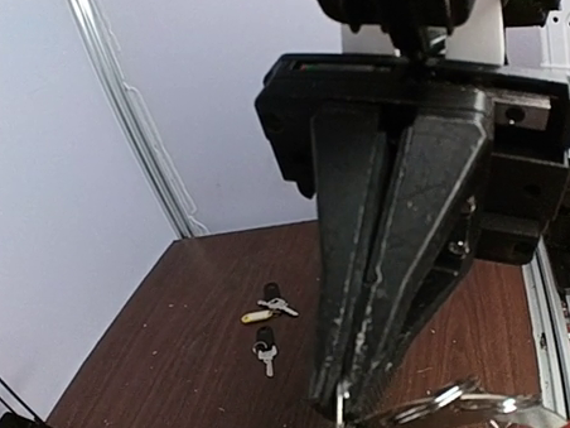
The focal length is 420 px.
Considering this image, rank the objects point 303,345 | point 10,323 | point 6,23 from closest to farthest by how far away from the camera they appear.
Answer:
point 303,345 < point 10,323 < point 6,23

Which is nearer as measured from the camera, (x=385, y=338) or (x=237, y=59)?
(x=385, y=338)

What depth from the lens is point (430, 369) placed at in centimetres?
42.3

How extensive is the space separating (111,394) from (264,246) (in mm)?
375

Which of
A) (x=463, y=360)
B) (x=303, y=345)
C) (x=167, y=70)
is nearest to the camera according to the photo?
(x=463, y=360)

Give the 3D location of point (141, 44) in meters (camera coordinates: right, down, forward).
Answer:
(-0.293, -0.336, 0.778)

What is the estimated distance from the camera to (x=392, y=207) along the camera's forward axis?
9.5 centimetres

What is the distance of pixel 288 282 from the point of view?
0.659 meters

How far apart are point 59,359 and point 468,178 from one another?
73.5 centimetres

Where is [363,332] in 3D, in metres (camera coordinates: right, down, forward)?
(0.017, 0.026, 0.089)

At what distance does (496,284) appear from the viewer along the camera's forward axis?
1.610 ft

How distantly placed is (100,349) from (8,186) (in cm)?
31.8

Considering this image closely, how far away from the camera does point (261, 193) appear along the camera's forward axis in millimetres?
884

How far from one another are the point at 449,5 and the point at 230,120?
75.8cm

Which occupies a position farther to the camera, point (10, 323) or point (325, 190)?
point (10, 323)

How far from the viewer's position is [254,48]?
2.341ft

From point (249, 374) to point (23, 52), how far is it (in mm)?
670

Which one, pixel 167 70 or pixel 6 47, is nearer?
pixel 6 47

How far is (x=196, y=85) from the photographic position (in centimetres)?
79.2

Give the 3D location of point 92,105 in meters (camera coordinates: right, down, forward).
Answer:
(-0.394, -0.219, 0.790)

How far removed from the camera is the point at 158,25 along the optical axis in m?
0.746

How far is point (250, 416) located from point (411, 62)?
0.449m

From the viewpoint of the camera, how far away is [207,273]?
2.536ft
